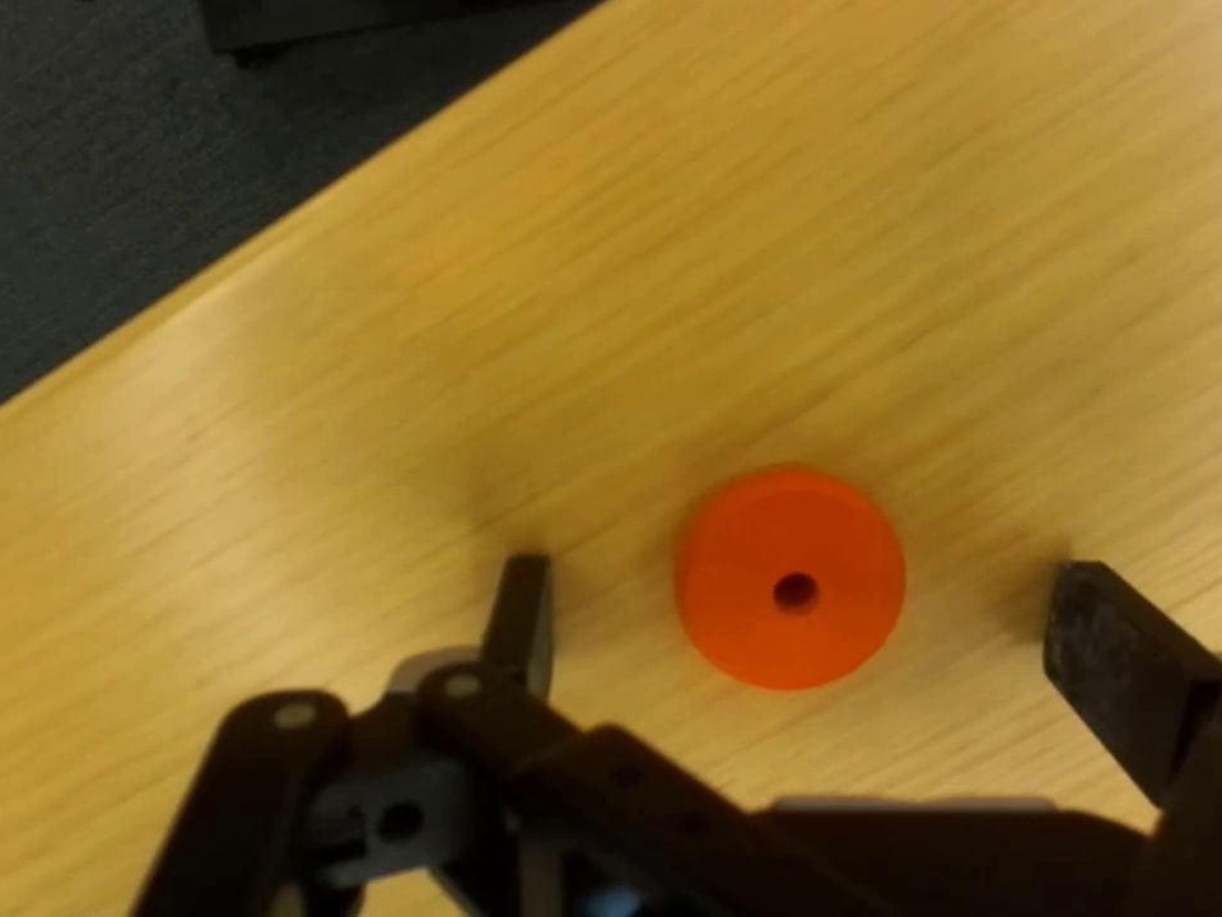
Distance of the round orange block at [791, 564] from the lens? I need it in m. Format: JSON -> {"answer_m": 0.149}
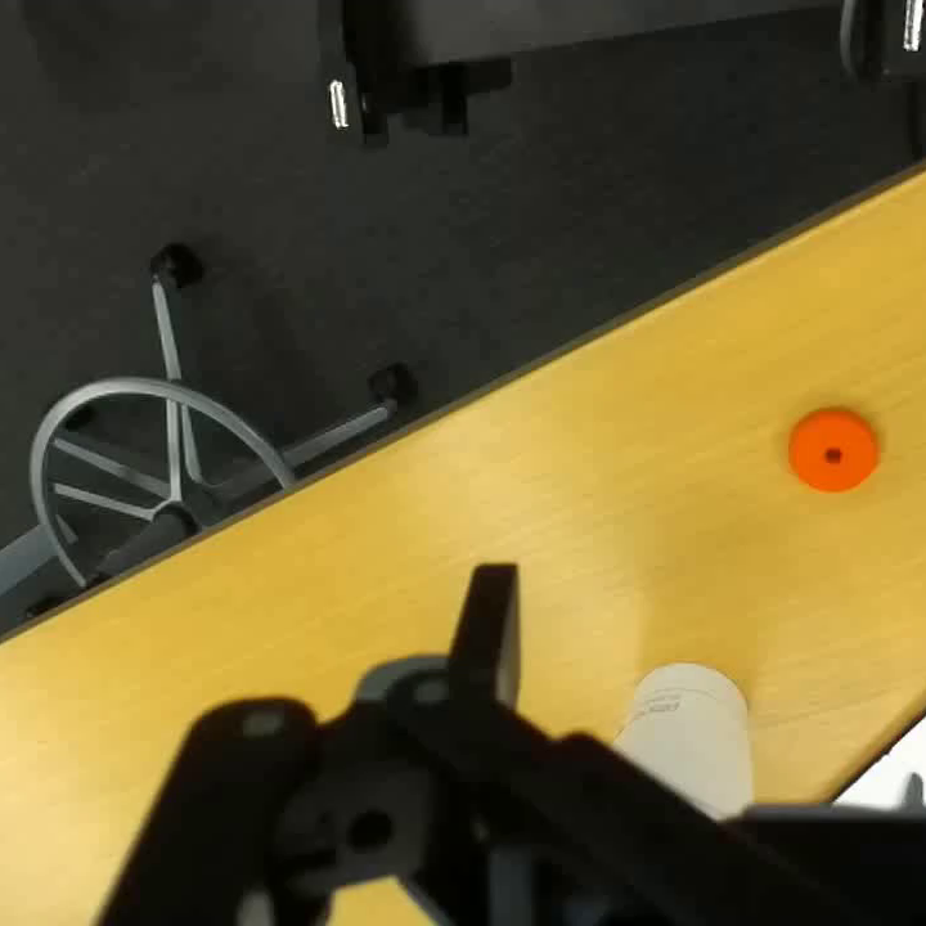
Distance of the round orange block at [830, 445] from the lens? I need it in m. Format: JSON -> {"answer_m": 0.407}
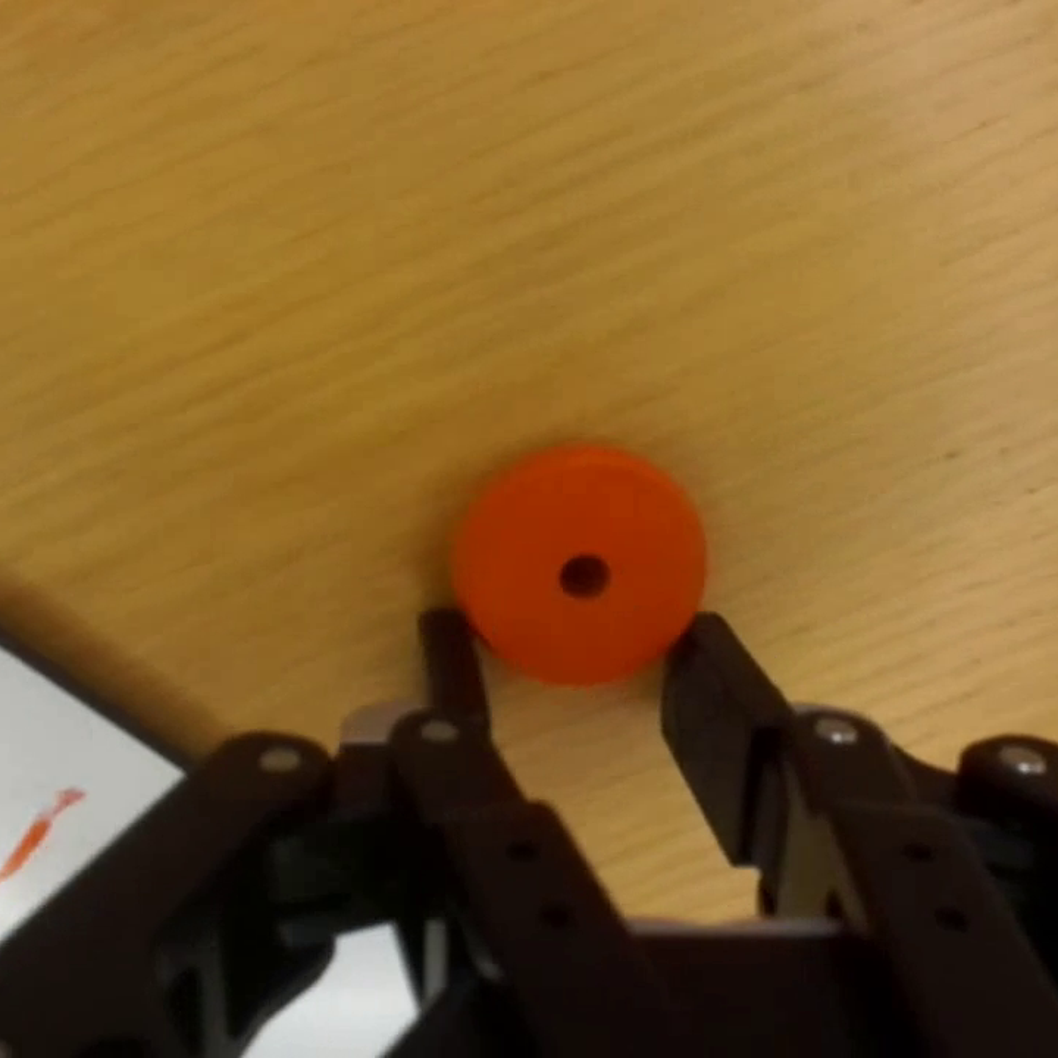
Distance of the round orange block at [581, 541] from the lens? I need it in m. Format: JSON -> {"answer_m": 0.158}
